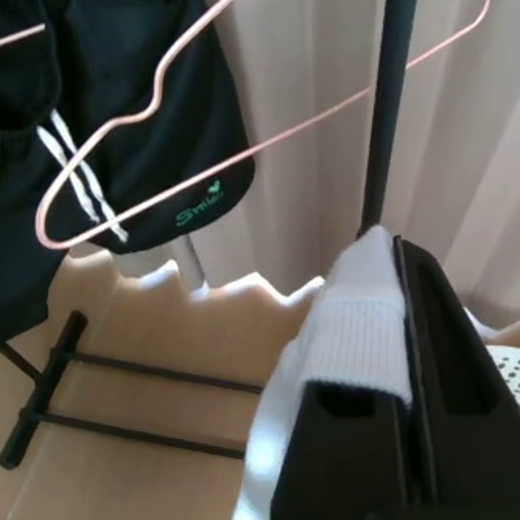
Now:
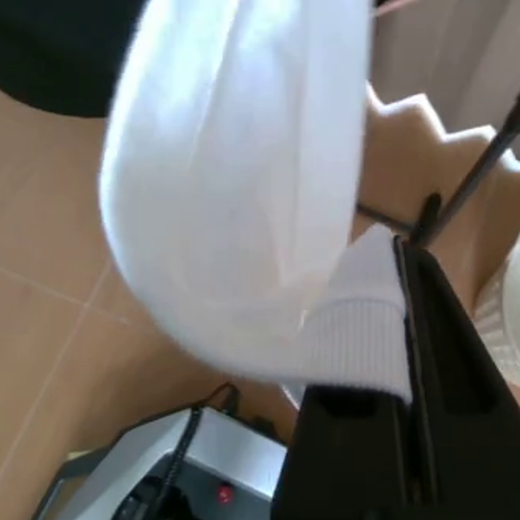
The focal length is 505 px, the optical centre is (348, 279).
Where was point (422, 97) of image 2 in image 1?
[320, 275]
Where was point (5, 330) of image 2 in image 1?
out of view
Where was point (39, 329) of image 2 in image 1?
out of view
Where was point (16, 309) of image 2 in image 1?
out of view
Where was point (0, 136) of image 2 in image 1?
out of view
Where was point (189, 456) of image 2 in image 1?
out of view
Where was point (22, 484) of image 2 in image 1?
out of view
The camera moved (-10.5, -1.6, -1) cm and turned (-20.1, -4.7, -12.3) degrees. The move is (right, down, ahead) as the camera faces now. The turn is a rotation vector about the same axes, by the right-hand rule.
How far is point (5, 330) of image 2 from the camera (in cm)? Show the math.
Match in image 1: out of view, so can't triangulate
Estimated depth ≈ 117.1 cm
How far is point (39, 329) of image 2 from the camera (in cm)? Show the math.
Match in image 1: out of view, so can't triangulate
Estimated depth ≈ 118.4 cm
